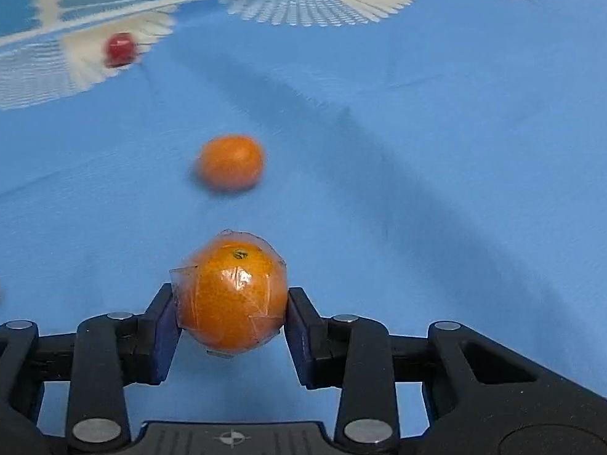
In reality, the orange near <232, 286> is thirty-five millimetres wide.
The camera sees the orange near <232, 286> at a depth of one hundred twenty-seven millimetres.
From the lens, the red fruit near <119, 50> is about three hundred ninety-eight millimetres away.
